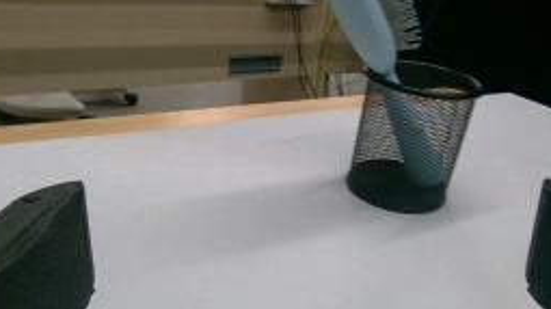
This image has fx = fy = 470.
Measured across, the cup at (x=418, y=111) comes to 0.074 m.
